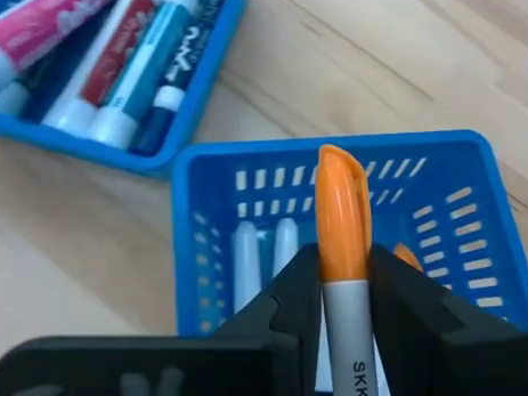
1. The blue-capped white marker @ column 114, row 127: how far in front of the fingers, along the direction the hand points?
5.7 cm
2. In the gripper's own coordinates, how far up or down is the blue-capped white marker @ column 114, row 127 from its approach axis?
up: 2.8 cm
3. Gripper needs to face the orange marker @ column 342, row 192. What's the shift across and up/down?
left: 0.1 cm, up: 2.0 cm
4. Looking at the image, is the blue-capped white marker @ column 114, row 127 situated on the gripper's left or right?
left
